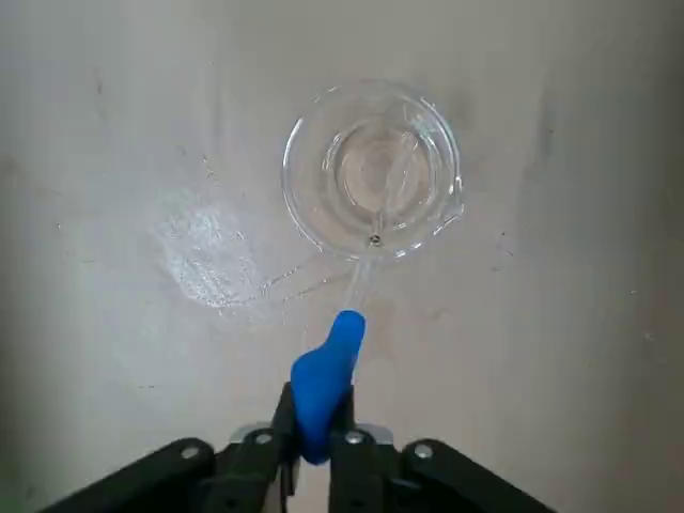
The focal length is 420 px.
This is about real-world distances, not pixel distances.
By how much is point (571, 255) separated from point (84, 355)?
0.446 metres

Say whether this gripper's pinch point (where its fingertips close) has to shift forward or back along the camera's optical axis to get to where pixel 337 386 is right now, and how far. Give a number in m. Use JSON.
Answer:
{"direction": "back", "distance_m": 0.018}

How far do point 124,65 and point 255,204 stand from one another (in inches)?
6.19

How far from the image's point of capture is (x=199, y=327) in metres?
0.376

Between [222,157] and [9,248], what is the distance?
0.768 ft

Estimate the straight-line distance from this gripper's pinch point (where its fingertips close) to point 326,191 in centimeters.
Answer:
20.9

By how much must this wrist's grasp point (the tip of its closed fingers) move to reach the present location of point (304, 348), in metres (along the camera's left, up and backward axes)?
(0.026, -0.025, -0.209)

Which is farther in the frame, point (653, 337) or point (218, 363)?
point (218, 363)

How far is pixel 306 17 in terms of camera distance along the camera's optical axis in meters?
0.311

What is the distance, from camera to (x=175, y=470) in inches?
3.77

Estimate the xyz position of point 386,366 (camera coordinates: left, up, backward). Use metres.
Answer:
(-0.037, -0.093, -0.357)

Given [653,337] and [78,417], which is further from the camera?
[78,417]

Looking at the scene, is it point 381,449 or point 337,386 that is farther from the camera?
point 337,386

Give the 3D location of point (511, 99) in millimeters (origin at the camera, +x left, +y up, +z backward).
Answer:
(-123, 116, -301)

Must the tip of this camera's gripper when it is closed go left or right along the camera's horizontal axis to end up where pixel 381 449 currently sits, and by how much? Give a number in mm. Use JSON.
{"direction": "right", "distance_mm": 18}

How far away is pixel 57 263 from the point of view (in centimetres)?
38.5

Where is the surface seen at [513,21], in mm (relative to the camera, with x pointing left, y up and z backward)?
(-121, 168, -292)

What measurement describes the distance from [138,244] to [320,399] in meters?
0.301

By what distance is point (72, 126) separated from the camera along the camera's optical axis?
1.167 ft

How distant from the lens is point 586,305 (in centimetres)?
32.2

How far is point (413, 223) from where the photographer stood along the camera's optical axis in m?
0.329

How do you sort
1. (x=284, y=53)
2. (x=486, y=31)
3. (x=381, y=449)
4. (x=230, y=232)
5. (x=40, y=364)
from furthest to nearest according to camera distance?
(x=40, y=364) > (x=230, y=232) > (x=284, y=53) > (x=486, y=31) > (x=381, y=449)

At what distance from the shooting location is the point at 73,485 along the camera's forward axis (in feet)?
1.426

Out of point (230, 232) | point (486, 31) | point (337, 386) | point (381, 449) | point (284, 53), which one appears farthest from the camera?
point (230, 232)

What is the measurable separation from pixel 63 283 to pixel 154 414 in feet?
0.498

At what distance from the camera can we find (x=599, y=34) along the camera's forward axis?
0.286m

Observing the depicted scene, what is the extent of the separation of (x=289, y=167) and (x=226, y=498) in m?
0.284
